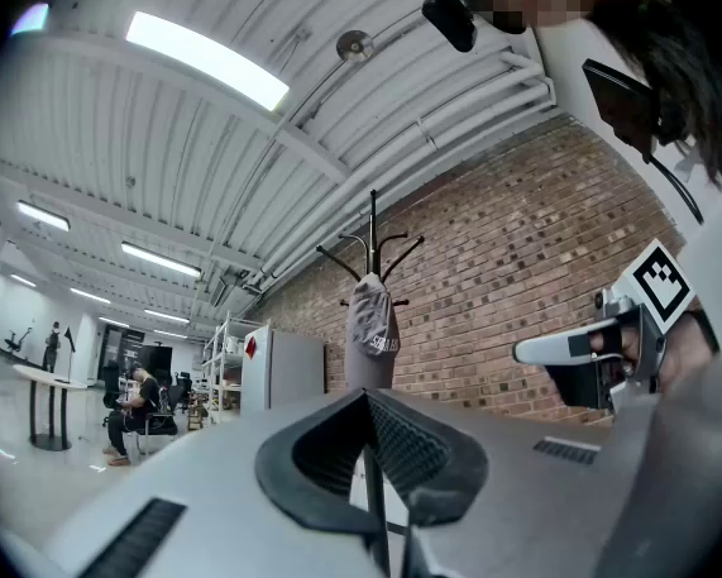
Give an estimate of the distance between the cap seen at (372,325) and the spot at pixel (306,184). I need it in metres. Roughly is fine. 2.0
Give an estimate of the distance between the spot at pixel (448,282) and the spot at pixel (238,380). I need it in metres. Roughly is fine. 3.1
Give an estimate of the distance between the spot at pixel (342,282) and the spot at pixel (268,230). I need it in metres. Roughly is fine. 1.4
